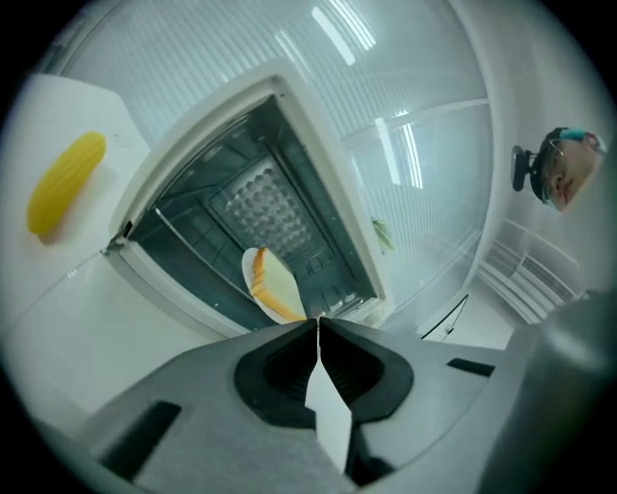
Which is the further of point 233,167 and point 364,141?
point 364,141

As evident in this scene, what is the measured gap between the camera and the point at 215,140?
0.341ft

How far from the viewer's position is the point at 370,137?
1.158 feet

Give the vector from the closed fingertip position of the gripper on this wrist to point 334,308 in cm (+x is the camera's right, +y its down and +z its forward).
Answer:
(3.6, 7.5, 17.5)

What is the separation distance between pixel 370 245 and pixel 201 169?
229mm

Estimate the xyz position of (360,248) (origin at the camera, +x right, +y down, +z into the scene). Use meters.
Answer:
(0.059, 0.003, 0.177)

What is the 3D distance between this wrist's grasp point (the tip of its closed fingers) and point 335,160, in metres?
0.13

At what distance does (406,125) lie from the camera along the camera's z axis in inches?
13.81

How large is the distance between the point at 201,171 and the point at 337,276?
332 millimetres

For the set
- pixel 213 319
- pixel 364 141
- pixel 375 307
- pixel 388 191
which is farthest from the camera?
pixel 388 191

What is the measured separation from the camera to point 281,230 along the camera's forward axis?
15.84 inches

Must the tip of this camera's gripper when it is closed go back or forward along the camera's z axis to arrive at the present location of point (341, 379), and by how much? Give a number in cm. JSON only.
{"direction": "back", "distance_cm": 3.3}

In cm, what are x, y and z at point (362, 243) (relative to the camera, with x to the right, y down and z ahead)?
(5.9, -0.3, 16.9)

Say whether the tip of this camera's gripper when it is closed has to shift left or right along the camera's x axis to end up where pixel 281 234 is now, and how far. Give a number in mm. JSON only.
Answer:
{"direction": "left", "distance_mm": 98}

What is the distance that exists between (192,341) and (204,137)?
0.766 feet

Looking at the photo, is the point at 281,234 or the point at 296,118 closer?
the point at 296,118

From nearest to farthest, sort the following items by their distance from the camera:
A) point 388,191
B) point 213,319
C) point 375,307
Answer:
point 213,319, point 375,307, point 388,191

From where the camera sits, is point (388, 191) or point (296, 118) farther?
point (388, 191)

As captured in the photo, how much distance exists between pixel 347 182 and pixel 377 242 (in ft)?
0.26

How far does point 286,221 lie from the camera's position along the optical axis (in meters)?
0.39

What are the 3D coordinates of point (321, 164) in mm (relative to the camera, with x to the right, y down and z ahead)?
(8, -73, 121)

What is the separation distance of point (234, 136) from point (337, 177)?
0.392 ft

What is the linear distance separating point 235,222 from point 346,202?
323 millimetres

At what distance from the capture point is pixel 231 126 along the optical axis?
0.10m

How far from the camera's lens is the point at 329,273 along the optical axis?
0.37 m

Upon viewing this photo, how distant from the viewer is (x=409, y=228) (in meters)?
0.58

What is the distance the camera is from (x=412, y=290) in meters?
0.89
